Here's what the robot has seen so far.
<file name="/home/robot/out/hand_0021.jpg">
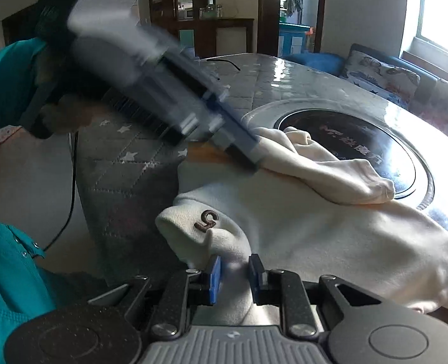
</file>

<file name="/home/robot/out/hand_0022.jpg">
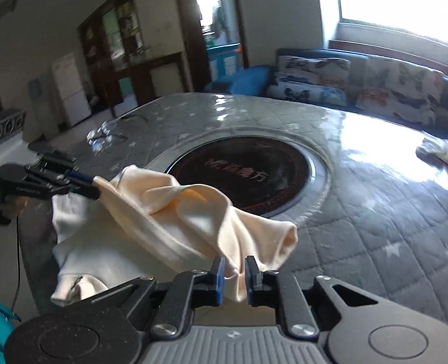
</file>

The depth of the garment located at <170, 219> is twenty-eight centimetres.
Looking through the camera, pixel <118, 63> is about four hundred fourteen centimetres away.
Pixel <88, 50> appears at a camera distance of three hundred eighty centimetres.
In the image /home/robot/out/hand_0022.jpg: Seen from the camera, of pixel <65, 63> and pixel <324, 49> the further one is pixel <65, 63>.
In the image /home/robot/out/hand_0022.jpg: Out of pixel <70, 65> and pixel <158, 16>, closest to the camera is pixel <158, 16>.
